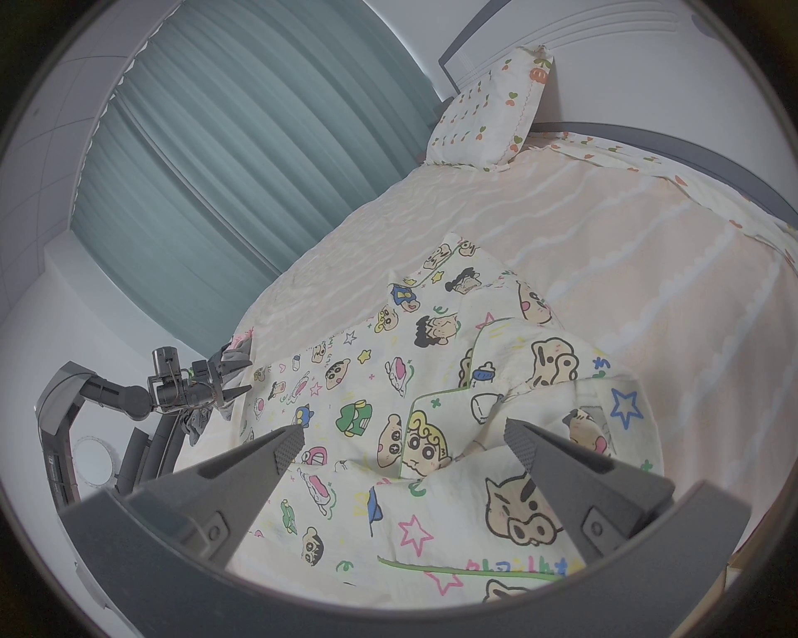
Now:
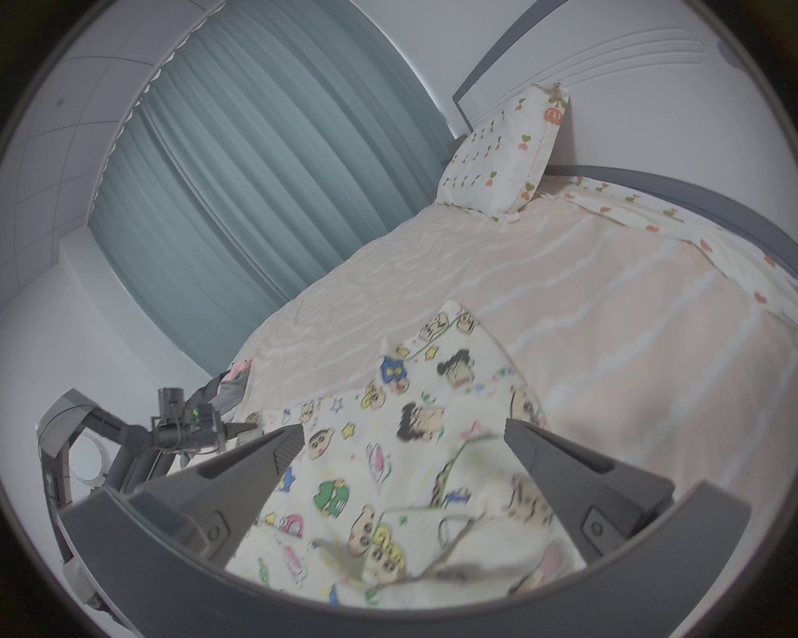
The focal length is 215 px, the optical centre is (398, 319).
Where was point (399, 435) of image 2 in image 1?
[417, 343]
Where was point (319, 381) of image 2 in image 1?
[327, 326]
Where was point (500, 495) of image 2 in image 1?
[522, 368]
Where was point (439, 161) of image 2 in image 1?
[426, 125]
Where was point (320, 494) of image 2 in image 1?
[342, 418]
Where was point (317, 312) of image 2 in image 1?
[315, 274]
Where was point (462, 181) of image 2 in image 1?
[452, 138]
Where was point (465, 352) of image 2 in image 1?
[470, 269]
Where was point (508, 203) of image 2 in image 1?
[498, 154]
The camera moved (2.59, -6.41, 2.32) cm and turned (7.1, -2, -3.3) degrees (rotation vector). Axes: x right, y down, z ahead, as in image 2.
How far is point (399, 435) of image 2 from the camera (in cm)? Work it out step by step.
Match in image 1: (417, 343)
Lens distortion: too large to triangulate
Depth ≈ 21.0 cm
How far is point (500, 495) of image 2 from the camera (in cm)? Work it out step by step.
Match in image 1: (522, 368)
Lens distortion: too large to triangulate
Depth ≈ 11.8 cm
